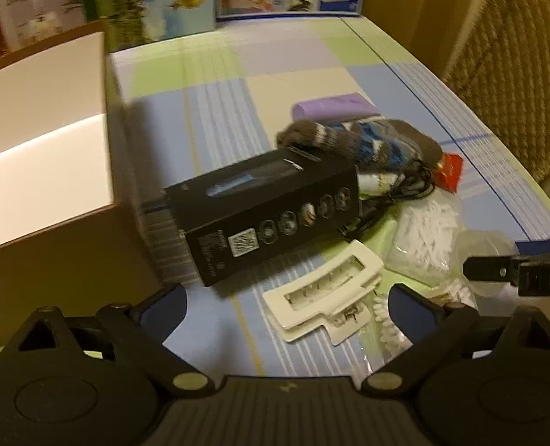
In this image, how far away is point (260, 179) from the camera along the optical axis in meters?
0.223

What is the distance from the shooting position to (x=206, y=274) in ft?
0.655

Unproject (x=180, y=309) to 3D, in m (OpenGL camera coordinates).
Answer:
(-0.039, -0.036, -0.128)

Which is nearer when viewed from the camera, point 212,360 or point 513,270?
point 513,270

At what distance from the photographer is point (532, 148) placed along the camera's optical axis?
614mm

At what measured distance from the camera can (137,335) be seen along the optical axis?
0.078 m

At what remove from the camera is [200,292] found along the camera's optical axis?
23.6 cm

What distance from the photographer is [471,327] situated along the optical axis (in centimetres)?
7.7

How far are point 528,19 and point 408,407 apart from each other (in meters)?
0.899

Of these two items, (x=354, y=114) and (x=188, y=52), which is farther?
(x=188, y=52)

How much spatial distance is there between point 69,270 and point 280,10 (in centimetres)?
53.8

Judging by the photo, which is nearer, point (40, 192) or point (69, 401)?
point (69, 401)

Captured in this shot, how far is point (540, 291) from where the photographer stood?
0.138 m

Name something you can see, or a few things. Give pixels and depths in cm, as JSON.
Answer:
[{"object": "open cardboard box", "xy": [26, 191], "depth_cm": 27.0}, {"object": "white hair clip", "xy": [323, 293], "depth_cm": 21.9}, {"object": "black product box", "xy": [266, 213], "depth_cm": 20.2}, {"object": "quilted chair", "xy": [532, 71], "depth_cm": 55.1}]

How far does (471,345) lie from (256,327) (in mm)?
166

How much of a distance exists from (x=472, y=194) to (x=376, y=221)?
0.140 meters

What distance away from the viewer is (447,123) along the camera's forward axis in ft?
1.212

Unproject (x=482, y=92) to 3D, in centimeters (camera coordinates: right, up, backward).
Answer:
(55.8, 34.8, -71.3)
